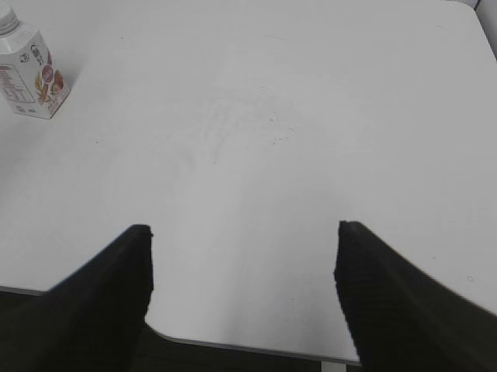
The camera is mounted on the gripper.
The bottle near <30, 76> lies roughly 38.6cm from the fingertips.
